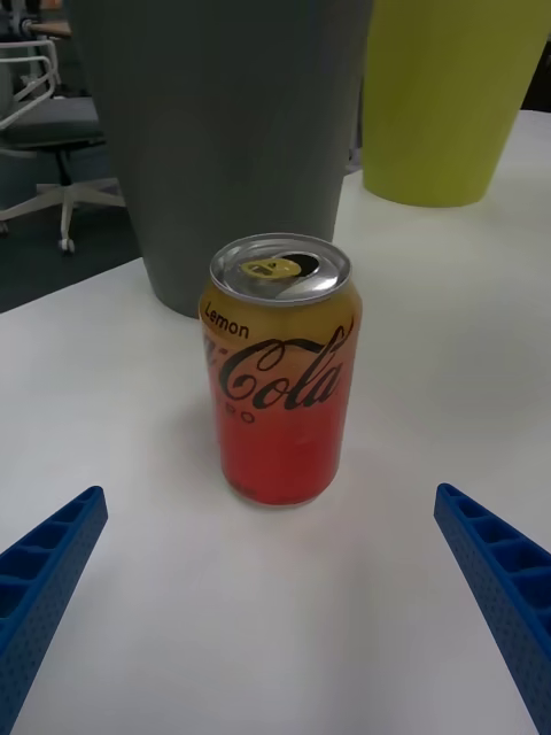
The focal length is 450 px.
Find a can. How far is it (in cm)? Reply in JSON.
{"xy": [280, 335], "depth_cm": 16.0}
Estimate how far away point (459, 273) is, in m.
0.416
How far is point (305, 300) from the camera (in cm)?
15.8
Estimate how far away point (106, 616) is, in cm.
19.4
